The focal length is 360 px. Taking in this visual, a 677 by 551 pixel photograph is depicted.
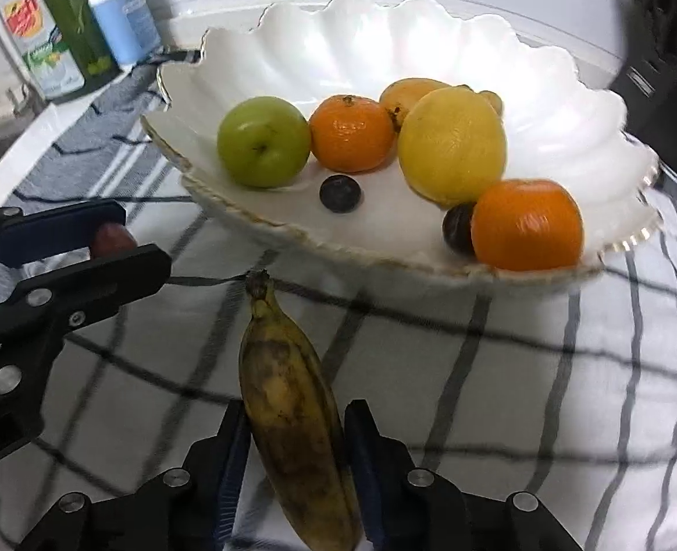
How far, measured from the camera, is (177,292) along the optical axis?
6.68 inches

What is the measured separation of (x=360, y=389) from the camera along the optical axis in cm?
14.4

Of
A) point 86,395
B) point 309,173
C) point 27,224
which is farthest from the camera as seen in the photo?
point 309,173

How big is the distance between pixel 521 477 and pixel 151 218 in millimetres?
242

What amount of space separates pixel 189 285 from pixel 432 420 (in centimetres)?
13.2

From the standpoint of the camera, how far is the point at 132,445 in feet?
0.42

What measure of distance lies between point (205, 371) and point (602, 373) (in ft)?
0.65

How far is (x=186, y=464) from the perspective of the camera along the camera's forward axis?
77 mm

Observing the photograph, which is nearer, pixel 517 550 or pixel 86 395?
pixel 517 550

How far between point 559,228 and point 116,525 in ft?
0.50

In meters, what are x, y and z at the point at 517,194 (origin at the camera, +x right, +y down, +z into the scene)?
(0.065, -0.030, 0.116)

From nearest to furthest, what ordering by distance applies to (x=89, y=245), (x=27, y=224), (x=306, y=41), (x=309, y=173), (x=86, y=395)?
(x=27, y=224), (x=89, y=245), (x=86, y=395), (x=309, y=173), (x=306, y=41)

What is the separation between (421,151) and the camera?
0.514 feet

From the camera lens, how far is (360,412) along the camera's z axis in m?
0.10

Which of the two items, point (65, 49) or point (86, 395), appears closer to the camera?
point (86, 395)

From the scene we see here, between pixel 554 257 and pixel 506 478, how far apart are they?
9.1 centimetres

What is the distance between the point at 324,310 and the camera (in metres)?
0.16

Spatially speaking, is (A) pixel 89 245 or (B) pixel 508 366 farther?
(B) pixel 508 366

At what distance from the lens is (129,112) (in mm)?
271

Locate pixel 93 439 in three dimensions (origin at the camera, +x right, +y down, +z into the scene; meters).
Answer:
(-0.116, 0.076, 0.128)

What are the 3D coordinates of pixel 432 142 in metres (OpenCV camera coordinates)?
(0.043, -0.060, 0.152)

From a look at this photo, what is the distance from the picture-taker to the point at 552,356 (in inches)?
5.86

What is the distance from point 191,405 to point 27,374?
3.65 inches
